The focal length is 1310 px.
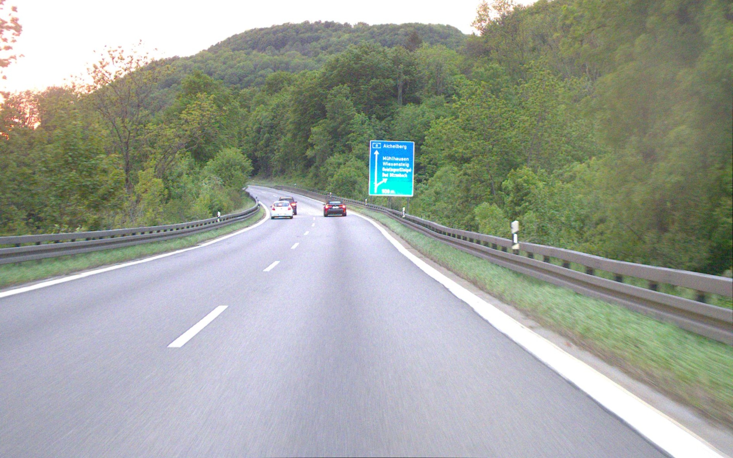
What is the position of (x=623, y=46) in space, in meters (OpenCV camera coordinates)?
(7.70, -5.25, 38.80)

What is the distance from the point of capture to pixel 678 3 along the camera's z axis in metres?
32.7

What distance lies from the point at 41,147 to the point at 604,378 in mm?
39778

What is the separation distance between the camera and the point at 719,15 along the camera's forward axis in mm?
31791

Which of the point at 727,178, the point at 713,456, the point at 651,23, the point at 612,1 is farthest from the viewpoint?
the point at 612,1

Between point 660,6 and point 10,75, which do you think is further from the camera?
point 10,75

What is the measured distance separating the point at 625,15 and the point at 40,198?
70.2ft

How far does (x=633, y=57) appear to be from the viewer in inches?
1335

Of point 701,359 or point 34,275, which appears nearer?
point 701,359

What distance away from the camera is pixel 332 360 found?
1301 centimetres

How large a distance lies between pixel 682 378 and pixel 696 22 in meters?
26.6

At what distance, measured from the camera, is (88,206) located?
4687 centimetres

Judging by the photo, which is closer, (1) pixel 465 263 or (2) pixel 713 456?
(2) pixel 713 456

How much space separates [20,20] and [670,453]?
43.2m

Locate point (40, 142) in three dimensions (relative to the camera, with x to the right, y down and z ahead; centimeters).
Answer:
(-1175, -295, 4745)

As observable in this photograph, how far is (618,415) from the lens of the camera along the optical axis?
31.9 ft

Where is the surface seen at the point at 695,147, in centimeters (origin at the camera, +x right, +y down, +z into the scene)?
(802, -184, 3164)

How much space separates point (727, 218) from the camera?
31189 mm

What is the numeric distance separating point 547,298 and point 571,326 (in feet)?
8.53

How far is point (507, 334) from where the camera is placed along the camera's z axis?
1579cm

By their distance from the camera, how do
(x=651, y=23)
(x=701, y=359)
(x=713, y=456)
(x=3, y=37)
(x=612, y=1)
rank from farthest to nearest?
(x=3, y=37)
(x=612, y=1)
(x=651, y=23)
(x=701, y=359)
(x=713, y=456)

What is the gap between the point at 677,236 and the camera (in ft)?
105

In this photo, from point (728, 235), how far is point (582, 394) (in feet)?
69.1
